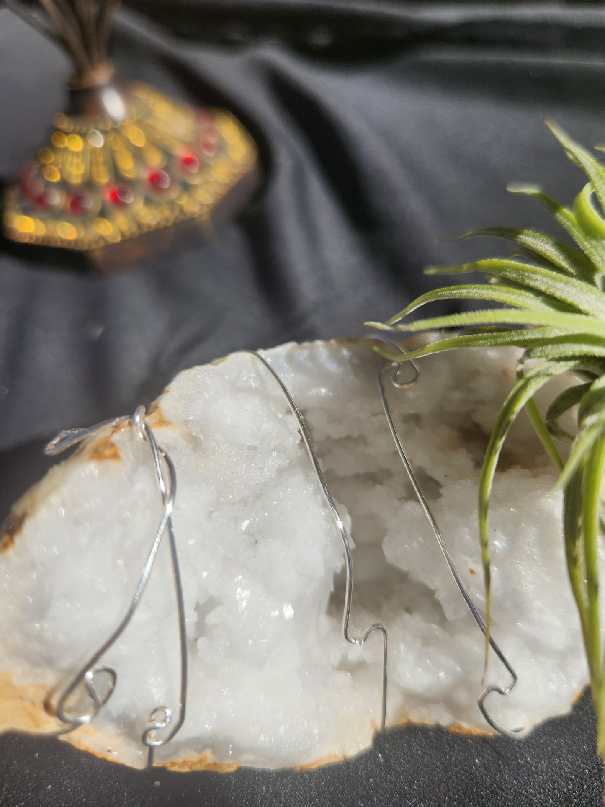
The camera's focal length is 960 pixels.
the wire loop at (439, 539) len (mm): 64
